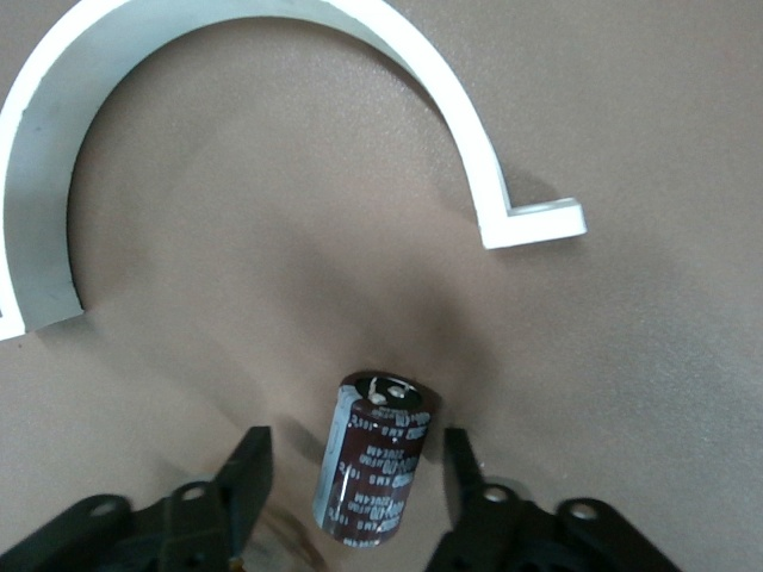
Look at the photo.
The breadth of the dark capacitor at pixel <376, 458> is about 3 centimetres.
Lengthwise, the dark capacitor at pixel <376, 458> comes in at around 5 centimetres.
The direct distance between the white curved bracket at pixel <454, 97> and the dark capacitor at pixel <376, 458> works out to 10 centimetres.
